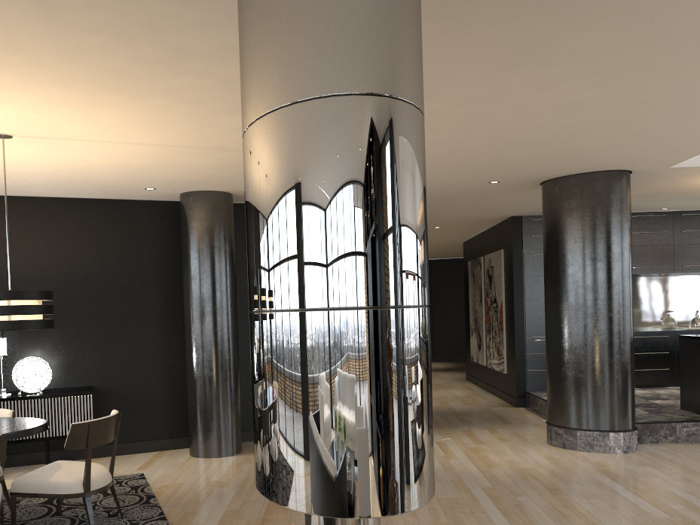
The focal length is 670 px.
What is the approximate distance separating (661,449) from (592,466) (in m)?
1.08

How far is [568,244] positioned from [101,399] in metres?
5.07

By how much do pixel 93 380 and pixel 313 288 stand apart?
18.9 ft

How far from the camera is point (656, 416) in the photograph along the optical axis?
23.3ft

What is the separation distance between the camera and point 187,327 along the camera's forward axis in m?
6.85

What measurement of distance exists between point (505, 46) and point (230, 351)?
4469mm

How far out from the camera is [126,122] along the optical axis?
4390 mm

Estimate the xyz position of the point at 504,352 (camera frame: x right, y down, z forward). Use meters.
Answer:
(2.33, 1.36, 9.96)

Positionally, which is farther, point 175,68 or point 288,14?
point 175,68

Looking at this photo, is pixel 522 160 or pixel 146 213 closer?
pixel 522 160

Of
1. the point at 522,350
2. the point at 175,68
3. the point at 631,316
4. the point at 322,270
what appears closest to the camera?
the point at 322,270

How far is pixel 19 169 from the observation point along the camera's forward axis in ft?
18.4

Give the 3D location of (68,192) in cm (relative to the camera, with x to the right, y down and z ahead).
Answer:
(-280, -69, 670)

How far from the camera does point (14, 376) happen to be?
6166 mm

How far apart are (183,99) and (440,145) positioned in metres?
2.14

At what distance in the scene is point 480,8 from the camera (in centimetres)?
293

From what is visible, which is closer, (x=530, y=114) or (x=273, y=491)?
(x=273, y=491)

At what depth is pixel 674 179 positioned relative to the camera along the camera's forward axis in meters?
7.15

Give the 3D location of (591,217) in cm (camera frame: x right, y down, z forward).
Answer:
(234, -43, 655)

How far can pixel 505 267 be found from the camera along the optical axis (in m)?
9.94

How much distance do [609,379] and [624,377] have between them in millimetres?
144

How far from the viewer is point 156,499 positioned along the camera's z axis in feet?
16.9

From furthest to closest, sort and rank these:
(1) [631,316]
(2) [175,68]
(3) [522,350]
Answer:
(3) [522,350] → (1) [631,316] → (2) [175,68]
